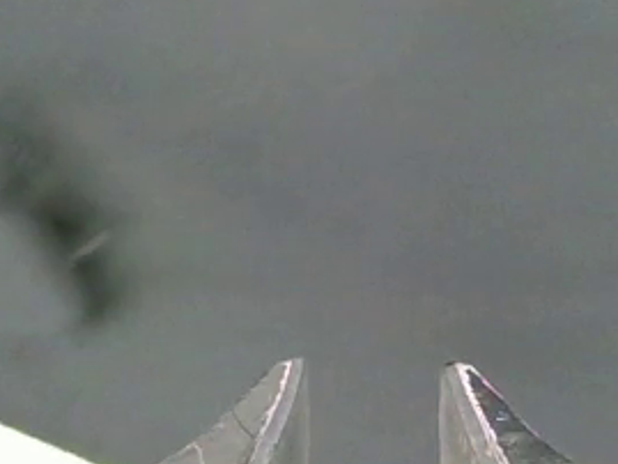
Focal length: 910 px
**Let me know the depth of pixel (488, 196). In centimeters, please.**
26.1 cm

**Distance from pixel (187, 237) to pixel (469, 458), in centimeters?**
21.8 cm

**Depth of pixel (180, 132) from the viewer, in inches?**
11.6 in

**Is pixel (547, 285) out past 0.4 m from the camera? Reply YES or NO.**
NO

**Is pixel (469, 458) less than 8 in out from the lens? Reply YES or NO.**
YES

